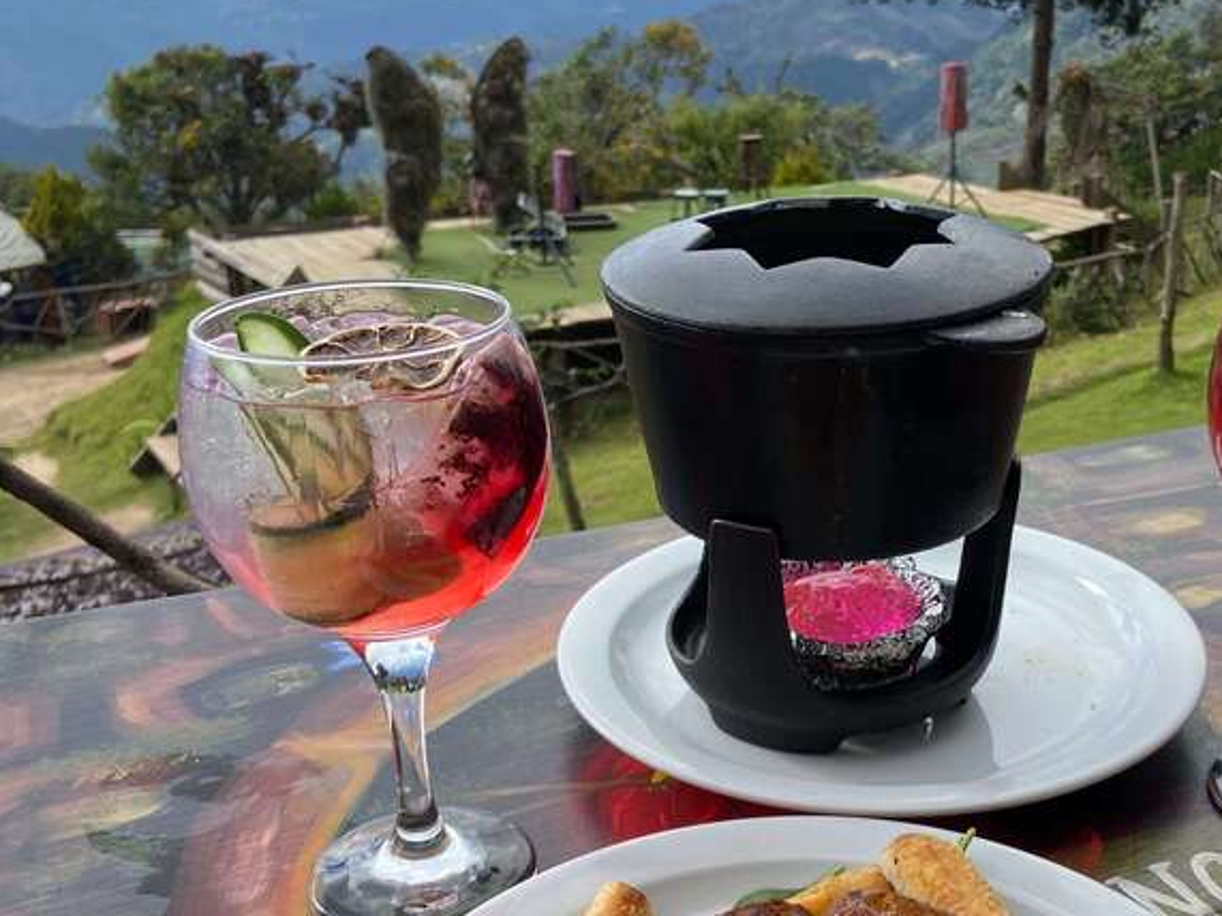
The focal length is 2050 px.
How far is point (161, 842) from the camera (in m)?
0.712
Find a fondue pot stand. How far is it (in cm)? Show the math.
Location: (827, 433)
Edges: (822, 750), (835, 202)
Size in pixels = sqrt((835 - 822)**2 + (750 - 202)**2) = 548 px
Real size ~ 18.5 cm
Depth = focal length * real size / size in pixels = 2050 * 18.5 / 548 = 69.2 cm
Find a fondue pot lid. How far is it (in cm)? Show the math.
Location: (822, 268)
Edges: (602, 277), (1047, 264)
Size in pixels = sqrt((1047 - 602)**2 + (277 - 264)**2) = 445 px
Real size ~ 14.8 cm
Depth = focal length * real size / size in pixels = 2050 * 14.8 / 445 = 68.2 cm
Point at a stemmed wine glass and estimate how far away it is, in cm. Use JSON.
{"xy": [375, 533], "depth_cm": 61.4}
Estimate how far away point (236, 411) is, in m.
0.601
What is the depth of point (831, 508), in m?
0.691
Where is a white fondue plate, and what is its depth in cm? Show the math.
Location: (966, 760)
Edges: (570, 694), (1197, 681)
Size in pixels = sqrt((1197 - 570)**2 + (694 - 681)**2) = 627 px
Real size ~ 23.3 cm
Depth = focal length * real size / size in pixels = 2050 * 23.3 / 627 = 76.2 cm
